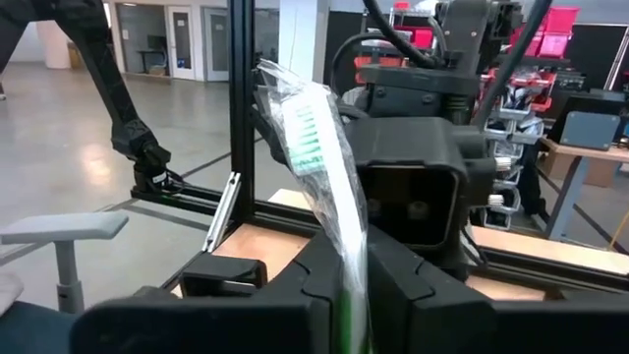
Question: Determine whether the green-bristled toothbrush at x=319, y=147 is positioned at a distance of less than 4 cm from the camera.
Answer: no

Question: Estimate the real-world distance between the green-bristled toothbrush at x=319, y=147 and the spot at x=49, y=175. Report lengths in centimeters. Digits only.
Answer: 340.7

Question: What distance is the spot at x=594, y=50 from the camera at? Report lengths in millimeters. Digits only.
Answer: 3581

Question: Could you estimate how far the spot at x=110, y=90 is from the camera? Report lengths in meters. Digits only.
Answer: 0.580

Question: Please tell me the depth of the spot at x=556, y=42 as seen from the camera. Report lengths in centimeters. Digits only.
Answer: 168.5

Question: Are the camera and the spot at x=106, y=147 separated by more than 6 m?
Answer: no

